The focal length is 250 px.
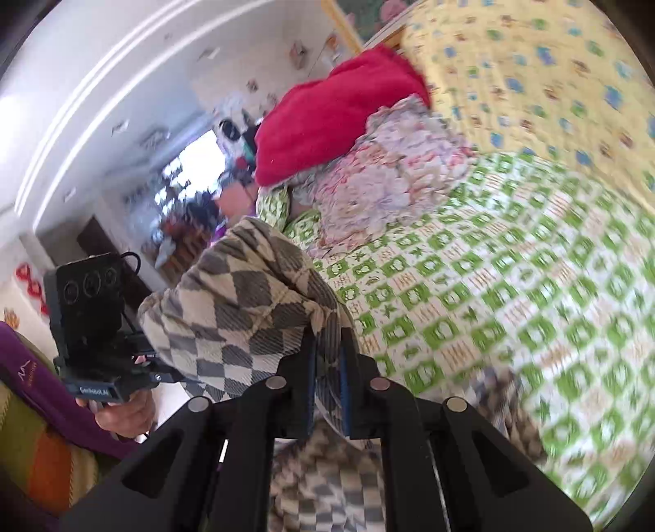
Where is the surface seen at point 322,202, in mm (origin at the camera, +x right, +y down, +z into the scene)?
(-6, -164, 603)

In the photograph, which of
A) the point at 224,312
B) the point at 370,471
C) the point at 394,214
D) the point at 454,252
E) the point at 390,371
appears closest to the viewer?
the point at 224,312

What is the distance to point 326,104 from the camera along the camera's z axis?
0.527 m

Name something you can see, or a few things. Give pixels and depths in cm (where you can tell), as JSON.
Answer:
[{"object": "red pillow", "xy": [340, 111], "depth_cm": 52.1}, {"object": "pants", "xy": [246, 303]}]

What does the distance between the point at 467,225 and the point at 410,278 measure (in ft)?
0.492

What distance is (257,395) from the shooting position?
72 mm

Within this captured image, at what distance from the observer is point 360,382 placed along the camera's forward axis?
0.264 feet

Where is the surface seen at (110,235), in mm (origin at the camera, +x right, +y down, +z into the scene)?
(-3728, -590, 3156)

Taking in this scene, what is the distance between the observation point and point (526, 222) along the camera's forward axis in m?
0.307

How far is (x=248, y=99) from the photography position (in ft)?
7.695

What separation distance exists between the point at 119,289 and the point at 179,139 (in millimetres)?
4555

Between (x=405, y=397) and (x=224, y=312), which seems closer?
(x=405, y=397)

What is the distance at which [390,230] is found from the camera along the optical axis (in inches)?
19.55

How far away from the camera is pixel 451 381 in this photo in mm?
235

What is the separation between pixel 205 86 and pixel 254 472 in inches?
130.45

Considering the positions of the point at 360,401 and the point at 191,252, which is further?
the point at 191,252

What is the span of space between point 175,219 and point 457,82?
4.823m

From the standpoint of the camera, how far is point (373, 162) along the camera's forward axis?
532 millimetres
